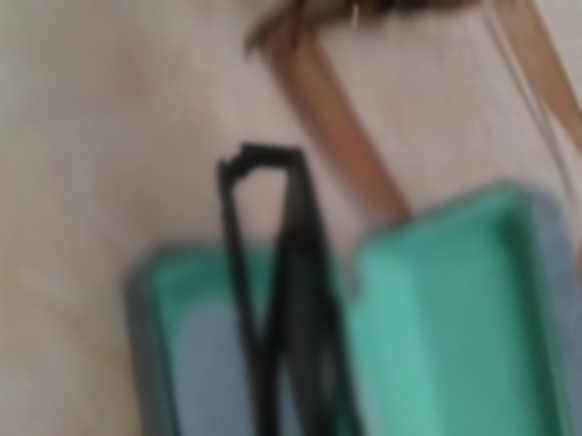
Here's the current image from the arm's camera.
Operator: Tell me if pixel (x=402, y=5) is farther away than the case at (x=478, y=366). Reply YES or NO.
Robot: YES
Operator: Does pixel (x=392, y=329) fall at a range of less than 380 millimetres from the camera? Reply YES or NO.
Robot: YES
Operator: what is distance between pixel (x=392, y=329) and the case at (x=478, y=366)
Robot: ~29 millimetres
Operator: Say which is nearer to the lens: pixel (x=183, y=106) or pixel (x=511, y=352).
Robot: pixel (x=511, y=352)
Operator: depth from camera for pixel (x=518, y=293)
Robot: ~182 millimetres
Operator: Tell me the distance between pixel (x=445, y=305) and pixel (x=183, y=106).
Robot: ~100 millimetres
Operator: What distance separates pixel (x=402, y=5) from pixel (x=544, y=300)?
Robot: ~166 millimetres
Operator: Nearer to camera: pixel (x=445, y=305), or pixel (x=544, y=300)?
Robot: pixel (x=544, y=300)
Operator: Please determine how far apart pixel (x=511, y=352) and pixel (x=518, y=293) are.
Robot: ~16 millimetres
